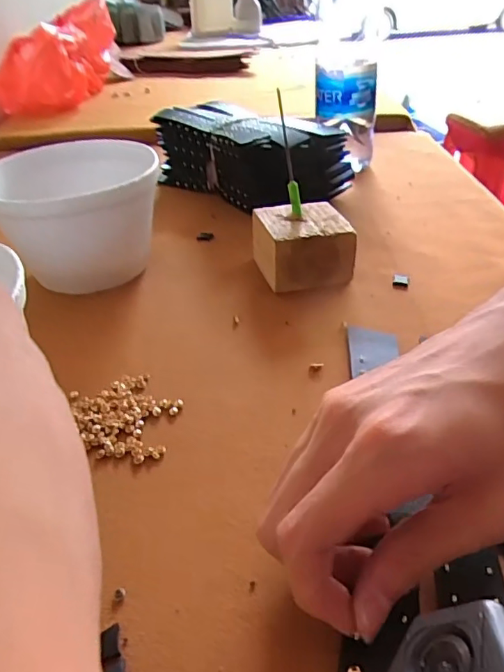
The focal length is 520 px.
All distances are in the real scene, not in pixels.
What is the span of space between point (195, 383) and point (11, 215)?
169mm

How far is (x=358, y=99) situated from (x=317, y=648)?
528mm

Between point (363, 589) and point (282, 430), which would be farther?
point (282, 430)

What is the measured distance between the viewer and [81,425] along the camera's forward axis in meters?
0.268

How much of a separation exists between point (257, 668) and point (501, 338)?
0.142 metres

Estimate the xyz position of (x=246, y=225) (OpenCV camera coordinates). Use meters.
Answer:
(-0.006, -0.104, 0.488)

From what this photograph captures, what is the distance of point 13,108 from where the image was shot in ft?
2.821

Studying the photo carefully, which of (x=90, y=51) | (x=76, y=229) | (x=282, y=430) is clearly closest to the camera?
(x=282, y=430)

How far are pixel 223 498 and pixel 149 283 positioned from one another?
0.214 m

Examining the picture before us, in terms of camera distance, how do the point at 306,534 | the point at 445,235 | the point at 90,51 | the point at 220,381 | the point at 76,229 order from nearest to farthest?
1. the point at 306,534
2. the point at 220,381
3. the point at 76,229
4. the point at 445,235
5. the point at 90,51

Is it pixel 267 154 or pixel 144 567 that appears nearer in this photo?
pixel 144 567

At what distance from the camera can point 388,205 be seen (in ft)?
1.674

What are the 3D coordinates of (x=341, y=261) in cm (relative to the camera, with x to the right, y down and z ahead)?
(6.5, -5.4, 37.8)

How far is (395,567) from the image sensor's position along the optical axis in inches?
6.85

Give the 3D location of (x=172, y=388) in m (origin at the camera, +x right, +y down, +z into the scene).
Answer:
(-0.045, 0.030, 0.294)

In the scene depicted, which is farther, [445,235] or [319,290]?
[445,235]

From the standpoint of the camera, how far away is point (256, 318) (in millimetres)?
351

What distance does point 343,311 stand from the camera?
35.6 centimetres

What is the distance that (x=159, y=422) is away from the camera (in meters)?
0.272

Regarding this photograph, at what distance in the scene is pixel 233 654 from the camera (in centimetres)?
17.8

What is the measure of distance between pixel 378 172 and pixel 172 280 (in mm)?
310

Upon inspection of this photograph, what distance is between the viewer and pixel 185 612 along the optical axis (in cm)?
19.1

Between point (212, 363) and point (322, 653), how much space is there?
0.576 feet
